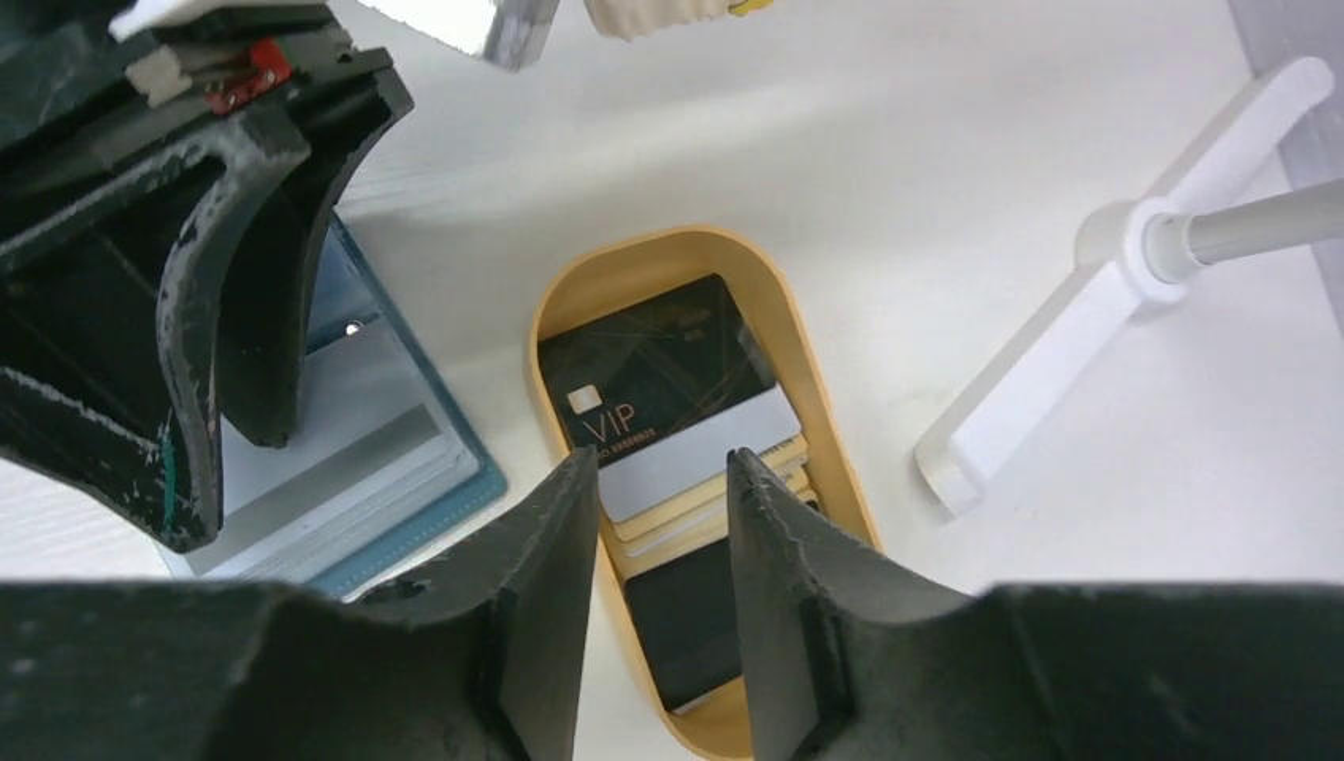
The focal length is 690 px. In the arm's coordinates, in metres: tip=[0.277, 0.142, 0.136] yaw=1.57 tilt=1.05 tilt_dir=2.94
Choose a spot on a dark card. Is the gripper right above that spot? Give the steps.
Dark card: pixel (650, 368)
Where the gripper would land: (562, 465)
Gap right in the picture ≈ 0.031 m
Gap up in the picture ≈ 0.037 m
Picture right, in the arm's axes = (cos(yaw), sin(yaw)) = (cos(1.57), sin(1.57)) = (0.001, 1.000)
Picture up, in the arm's axes = (-sin(yaw), cos(yaw)) = (-1.000, 0.001)
Move = gap right * picture right + gap up * picture up = 0.031 * (0.001, 1.000) + 0.037 * (-1.000, 0.001) = (-0.037, 0.031) m
New position = tip + move = (0.277, 0.142) + (-0.037, 0.031) = (0.240, 0.173) m
Length of the move = sqrt((-0.037)^2 + 0.031^2) = 0.048 m
Lined up (within 0.02 m)? 0.048 >= 0.02, so no
